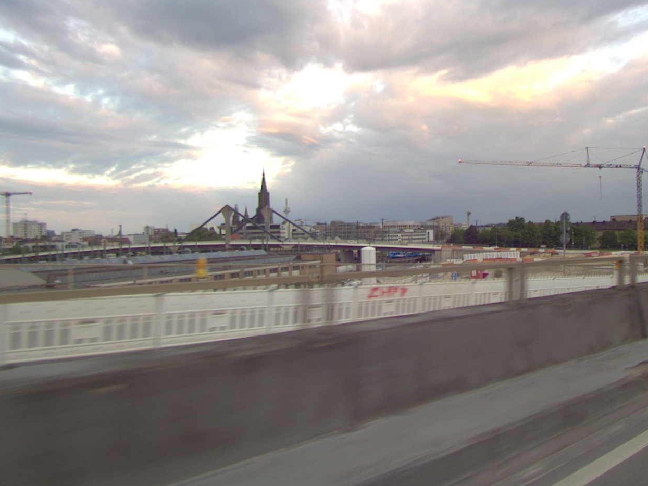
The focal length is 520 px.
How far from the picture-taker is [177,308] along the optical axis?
9.35 meters

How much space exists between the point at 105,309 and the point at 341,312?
4.81 meters

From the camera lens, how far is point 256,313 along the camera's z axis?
10.4 metres

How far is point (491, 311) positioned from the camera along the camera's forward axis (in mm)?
14950

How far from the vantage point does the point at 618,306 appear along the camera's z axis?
5.70m

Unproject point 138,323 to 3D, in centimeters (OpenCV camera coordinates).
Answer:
(-303, 128, 902)

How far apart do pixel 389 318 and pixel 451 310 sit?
2325 mm

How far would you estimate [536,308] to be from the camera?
16.8m

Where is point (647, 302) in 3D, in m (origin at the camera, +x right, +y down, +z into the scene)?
(4.07, 0.73, 6.14)

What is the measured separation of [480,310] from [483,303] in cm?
20

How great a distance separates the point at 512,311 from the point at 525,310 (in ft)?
1.33

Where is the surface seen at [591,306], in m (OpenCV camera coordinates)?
(2.92, 0.67, 5.37)

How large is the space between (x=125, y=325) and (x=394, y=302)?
243 inches

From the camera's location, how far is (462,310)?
46.1 feet

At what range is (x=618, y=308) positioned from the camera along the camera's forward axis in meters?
5.69

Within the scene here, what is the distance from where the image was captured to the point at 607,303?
5586mm

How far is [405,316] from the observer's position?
1277cm
